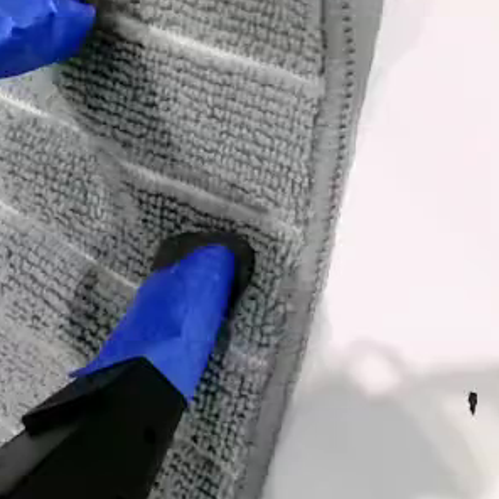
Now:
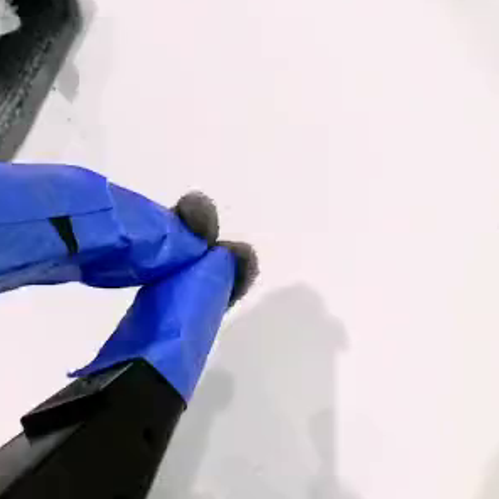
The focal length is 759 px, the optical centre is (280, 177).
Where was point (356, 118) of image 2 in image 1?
out of view
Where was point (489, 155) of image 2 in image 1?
out of view
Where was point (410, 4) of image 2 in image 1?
out of view
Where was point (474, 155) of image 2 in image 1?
out of view
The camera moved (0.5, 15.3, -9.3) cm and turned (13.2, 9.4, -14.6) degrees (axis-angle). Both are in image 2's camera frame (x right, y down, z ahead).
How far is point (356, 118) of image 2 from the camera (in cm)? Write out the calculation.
Same point in image 1: out of view, so can't triangulate
Depth by eye ≈ 18.8 cm
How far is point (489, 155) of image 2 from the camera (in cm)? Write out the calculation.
Same point in image 1: out of view, so can't triangulate
Depth by eye ≈ 17.7 cm
